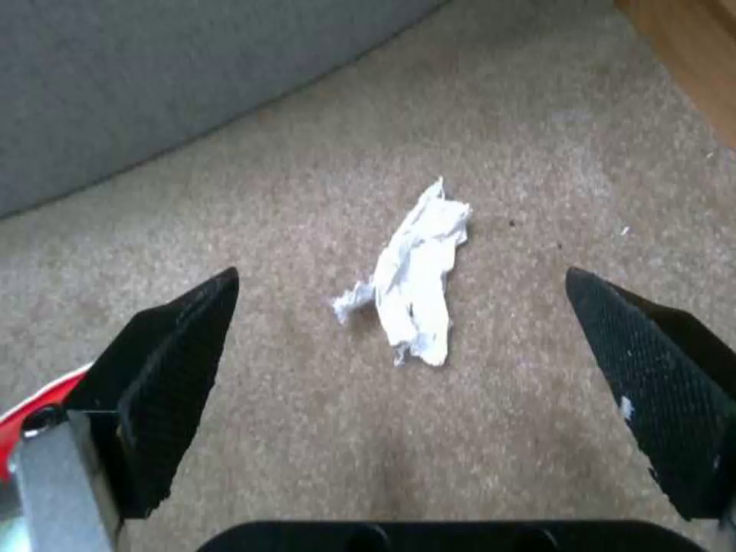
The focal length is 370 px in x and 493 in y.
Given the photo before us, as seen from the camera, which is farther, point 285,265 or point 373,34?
point 373,34

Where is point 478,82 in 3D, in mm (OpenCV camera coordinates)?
(96, -129, 328)

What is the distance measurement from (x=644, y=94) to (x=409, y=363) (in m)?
0.259

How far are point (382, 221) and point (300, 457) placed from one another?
142mm

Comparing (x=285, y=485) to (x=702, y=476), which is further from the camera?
(x=285, y=485)

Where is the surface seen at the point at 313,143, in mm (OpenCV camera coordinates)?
(-49, -87, 327)

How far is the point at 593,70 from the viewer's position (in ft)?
1.046

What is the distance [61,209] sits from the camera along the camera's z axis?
32.5cm

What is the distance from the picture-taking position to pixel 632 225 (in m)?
0.268

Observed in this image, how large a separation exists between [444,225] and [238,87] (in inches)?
8.07

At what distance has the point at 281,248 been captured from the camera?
0.965 feet

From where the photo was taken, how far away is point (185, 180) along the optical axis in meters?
0.327

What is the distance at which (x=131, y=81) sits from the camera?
0.947ft

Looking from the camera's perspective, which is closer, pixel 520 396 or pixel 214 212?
pixel 520 396

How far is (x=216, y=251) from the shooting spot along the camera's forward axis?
299 millimetres

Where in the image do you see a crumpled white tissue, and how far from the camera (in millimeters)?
(418, 279), 261 millimeters

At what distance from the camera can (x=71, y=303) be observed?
293 mm

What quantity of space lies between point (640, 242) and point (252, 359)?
28.3 cm
